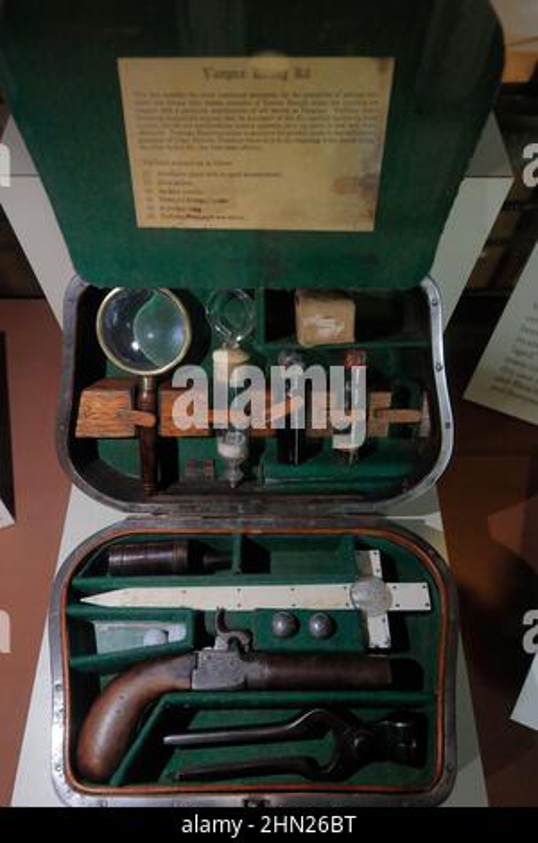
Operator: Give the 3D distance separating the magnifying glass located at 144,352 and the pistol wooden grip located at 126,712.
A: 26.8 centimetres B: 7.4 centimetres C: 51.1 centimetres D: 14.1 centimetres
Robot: A
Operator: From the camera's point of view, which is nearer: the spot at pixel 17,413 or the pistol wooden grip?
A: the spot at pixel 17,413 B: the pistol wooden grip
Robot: B
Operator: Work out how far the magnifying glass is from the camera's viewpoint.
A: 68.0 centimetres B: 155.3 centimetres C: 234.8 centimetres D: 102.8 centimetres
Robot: A
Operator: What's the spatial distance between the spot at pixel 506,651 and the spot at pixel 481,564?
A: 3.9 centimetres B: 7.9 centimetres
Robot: B
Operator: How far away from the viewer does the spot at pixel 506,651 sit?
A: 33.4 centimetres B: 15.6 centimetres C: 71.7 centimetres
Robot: C
